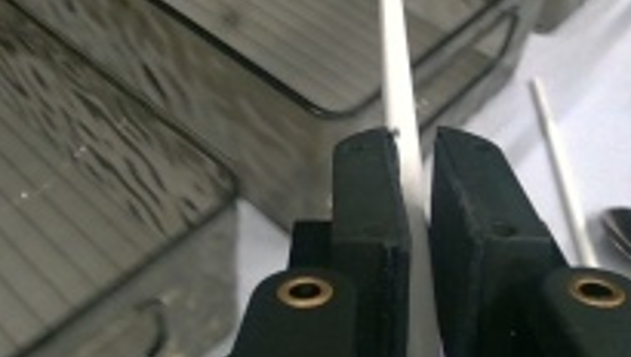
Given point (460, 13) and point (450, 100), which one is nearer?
point (450, 100)

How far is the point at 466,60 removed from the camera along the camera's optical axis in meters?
0.265

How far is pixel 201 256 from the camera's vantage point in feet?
0.603

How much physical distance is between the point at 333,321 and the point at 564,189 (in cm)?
24.2

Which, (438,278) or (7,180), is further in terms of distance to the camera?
(7,180)

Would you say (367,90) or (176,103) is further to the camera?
(367,90)

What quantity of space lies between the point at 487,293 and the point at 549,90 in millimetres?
271

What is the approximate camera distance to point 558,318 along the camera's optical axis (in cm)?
6.6

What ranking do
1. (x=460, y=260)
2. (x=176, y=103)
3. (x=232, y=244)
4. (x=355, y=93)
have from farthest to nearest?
(x=355, y=93)
(x=176, y=103)
(x=232, y=244)
(x=460, y=260)

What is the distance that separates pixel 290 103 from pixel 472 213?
0.129m

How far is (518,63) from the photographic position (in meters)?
0.316

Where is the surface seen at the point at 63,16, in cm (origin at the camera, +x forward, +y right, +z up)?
(29.0, -10.8, 7.0)

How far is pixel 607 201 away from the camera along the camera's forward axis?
28.2 centimetres

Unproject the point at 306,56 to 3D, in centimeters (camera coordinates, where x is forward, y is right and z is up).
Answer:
(32.8, -0.4, 6.0)

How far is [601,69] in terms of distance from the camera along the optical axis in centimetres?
33.8

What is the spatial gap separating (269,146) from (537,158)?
0.132 metres

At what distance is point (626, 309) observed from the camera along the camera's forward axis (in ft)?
0.219

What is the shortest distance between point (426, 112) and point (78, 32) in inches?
5.99

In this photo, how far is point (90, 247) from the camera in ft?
0.832

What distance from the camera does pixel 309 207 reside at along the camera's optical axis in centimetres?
23.9

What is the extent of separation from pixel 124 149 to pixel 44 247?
5.5 centimetres

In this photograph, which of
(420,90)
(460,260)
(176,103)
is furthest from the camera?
(176,103)

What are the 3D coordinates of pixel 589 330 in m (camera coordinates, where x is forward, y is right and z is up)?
(0.064, 0.026, -0.015)
